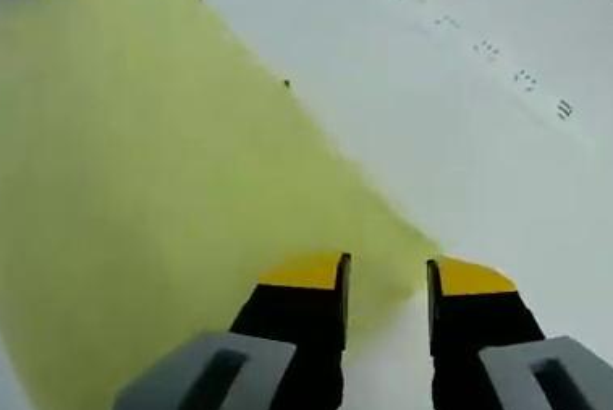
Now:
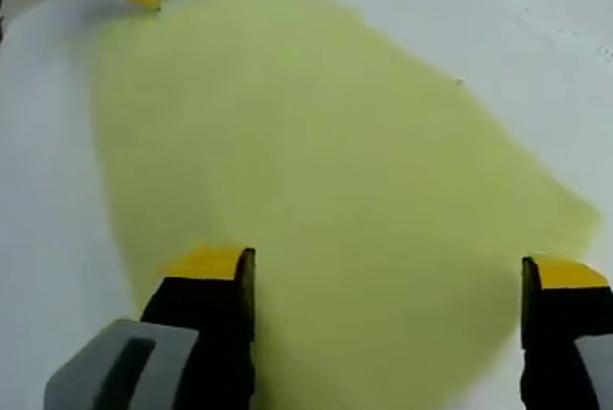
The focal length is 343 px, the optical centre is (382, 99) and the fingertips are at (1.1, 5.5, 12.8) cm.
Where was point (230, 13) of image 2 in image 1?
out of view
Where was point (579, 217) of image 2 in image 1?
[395, 235]
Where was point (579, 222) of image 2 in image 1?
[393, 240]
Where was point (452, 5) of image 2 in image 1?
out of view
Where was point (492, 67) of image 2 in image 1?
[339, 64]
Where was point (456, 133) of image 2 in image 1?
[269, 143]
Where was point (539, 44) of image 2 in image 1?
[409, 37]
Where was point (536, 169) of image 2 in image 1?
[358, 184]
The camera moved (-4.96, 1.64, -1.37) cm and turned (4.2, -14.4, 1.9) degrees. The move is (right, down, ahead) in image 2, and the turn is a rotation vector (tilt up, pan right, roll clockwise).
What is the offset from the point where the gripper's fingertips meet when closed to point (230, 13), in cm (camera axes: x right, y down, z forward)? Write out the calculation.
Match in image 1: out of view, so can't triangulate
Depth ≈ 27.2 cm
Right of the camera ≈ -13.2 cm
Down from the camera ≈ -7.4 cm
Offset = (right, down, depth) - fingertips = (-13.2, -7.4, 27.2) - (1.1, 5.5, 12.8) = (-14.3, -12.9, 14.4) cm
Between the fingers? no
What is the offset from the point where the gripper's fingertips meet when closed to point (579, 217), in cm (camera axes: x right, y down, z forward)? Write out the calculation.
Match in image 1: (395, 235)
Lens distortion: too large to triangulate
Depth ≈ 15.3 cm
Right of the camera ≈ 10.5 cm
Down from the camera ≈ 6.3 cm
Offset = (right, down, depth) - fingertips = (10.5, 6.3, 15.3) - (1.1, 5.5, 12.8) = (9.4, 0.8, 2.5) cm
Between the fingers? no
